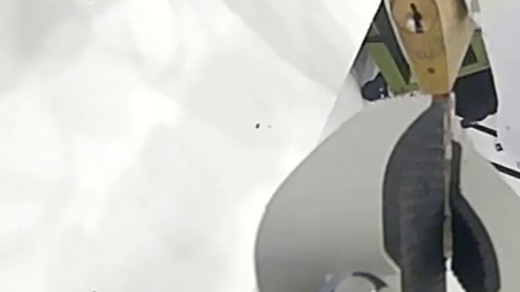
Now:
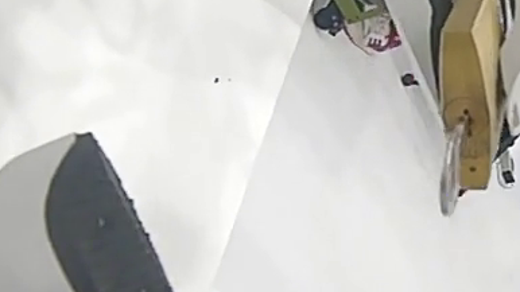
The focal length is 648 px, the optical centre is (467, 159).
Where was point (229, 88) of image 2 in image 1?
[269, 133]
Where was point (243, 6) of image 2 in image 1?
[287, 60]
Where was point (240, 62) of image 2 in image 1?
[281, 111]
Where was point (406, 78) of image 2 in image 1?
hidden
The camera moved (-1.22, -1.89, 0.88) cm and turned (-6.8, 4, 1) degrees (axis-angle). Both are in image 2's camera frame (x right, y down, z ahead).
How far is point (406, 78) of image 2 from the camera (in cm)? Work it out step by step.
In image 1: hidden, so can't triangulate
Depth by eye ≈ 297.6 cm
